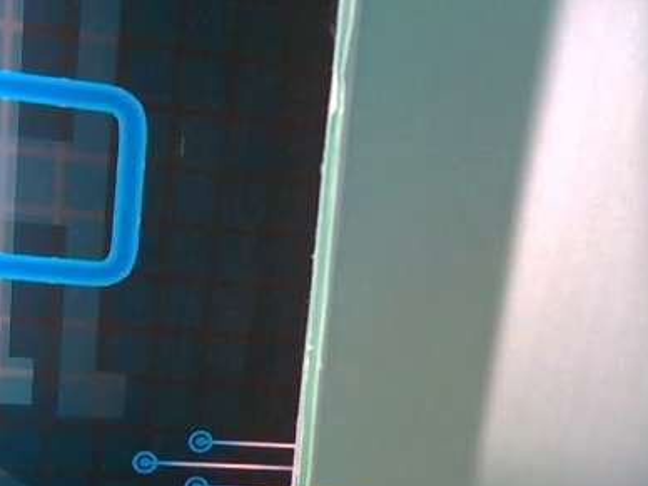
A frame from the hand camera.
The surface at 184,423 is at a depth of 0.46 m.
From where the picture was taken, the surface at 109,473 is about 0.46 m away.
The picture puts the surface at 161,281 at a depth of 0.44 m.
